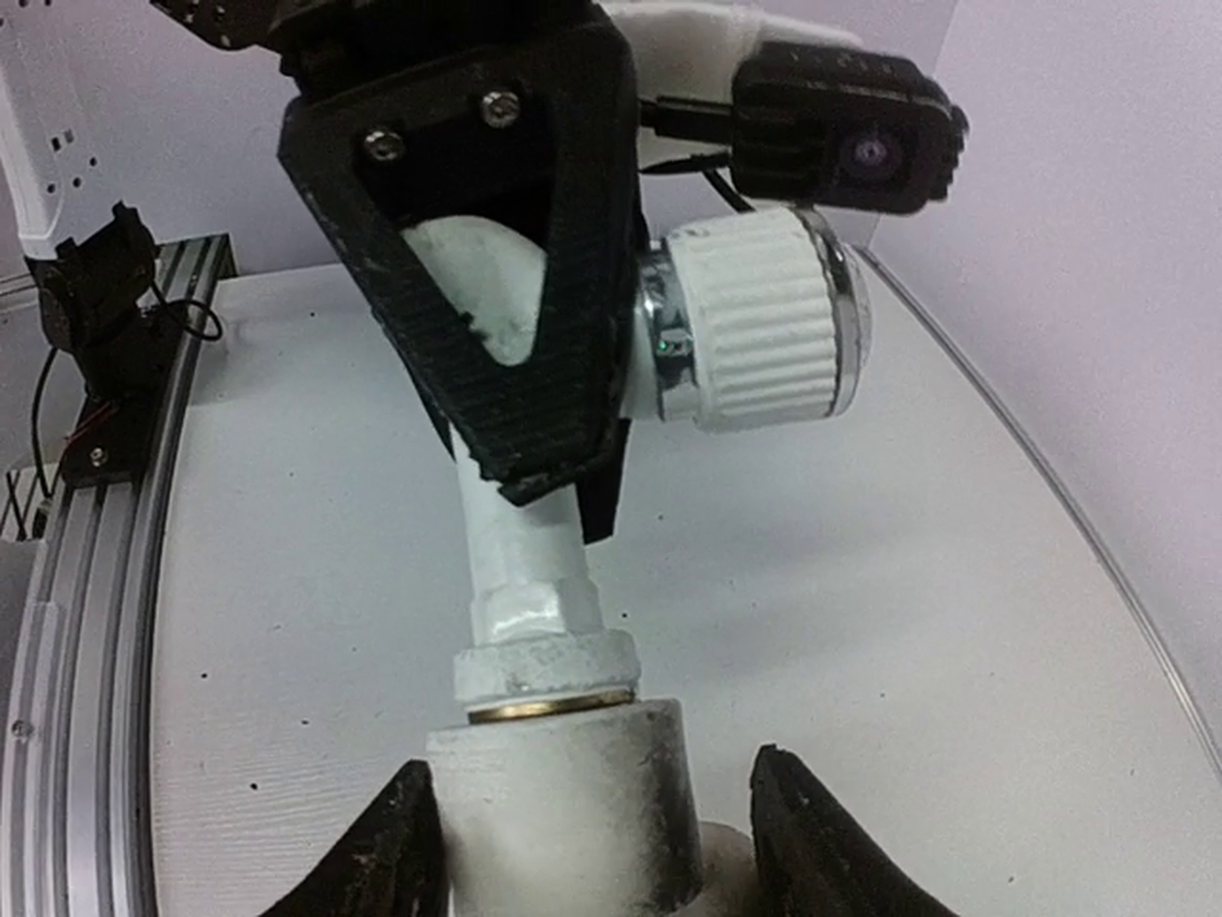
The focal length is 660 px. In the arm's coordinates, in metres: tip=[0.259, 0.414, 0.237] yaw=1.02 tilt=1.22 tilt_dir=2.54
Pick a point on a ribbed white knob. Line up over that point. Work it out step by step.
Ribbed white knob: pixel (749, 268)
Going straight down, the gripper lands at: (611, 788)
Error right in the picture ~ 0.015 m
Error up in the picture ~ 0.062 m
Picture right, in the arm's axes = (cos(yaw), sin(yaw)) = (cos(1.02), sin(1.02)) = (0.523, 0.852)
Picture up, in the arm's axes = (-sin(yaw), cos(yaw)) = (-0.852, 0.523)
Move = error right * picture right + error up * picture up = 0.015 * (0.523, 0.852) + 0.062 * (-0.852, 0.523) = (-0.045, 0.045) m
Goal = tip + move = (0.259, 0.414) + (-0.045, 0.045) = (0.214, 0.459) m
Distance to move = sqrt((-0.045)**2 + 0.045**2) = 0.064 m
Lined up already (within 0.02 m)? 0.064 >= 0.02, so no
